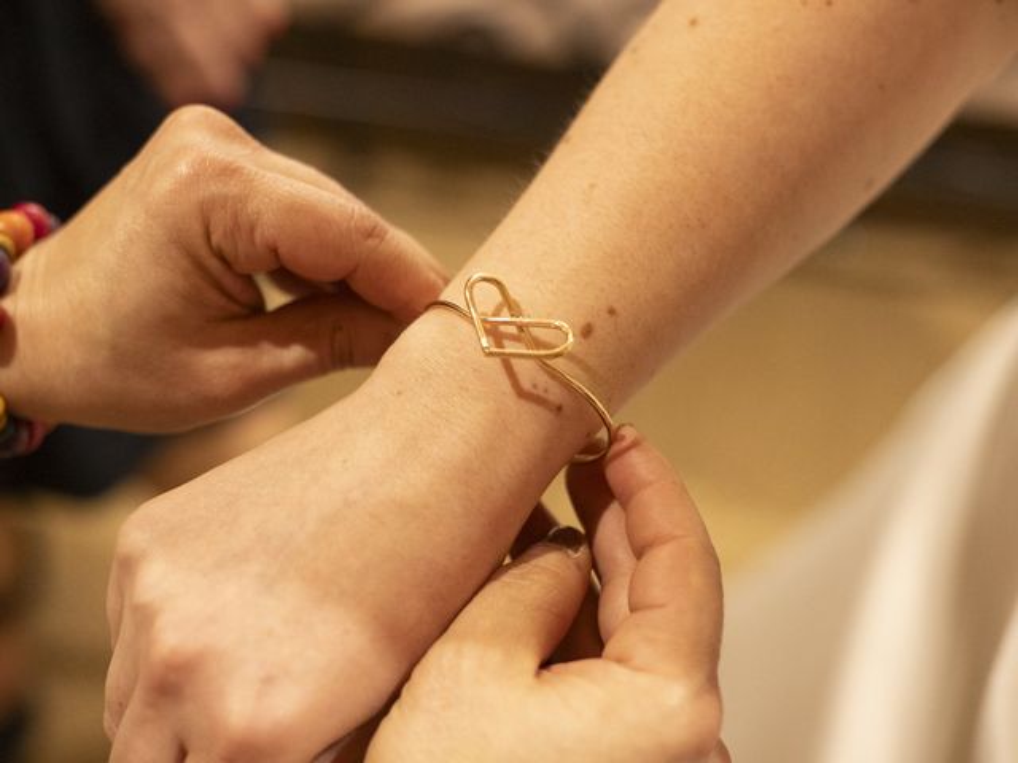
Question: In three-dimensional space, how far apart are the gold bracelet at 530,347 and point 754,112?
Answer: roughly 0.084 m

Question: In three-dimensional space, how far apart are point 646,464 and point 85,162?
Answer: roughly 0.291 m

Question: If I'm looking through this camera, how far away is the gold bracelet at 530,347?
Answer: roughly 0.419 m

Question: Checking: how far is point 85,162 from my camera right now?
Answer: roughly 0.619 m

